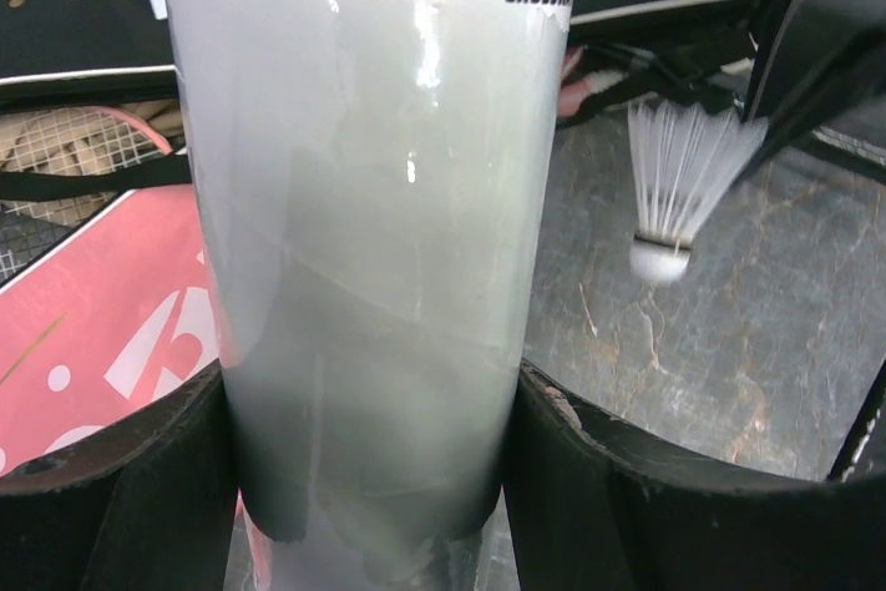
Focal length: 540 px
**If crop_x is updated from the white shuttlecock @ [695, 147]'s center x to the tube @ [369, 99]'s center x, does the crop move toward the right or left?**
left

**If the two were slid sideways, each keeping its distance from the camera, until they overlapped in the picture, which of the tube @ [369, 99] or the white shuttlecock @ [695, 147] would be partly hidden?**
the white shuttlecock

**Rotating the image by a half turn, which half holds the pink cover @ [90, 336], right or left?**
right

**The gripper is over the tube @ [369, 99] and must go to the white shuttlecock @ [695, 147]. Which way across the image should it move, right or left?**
right

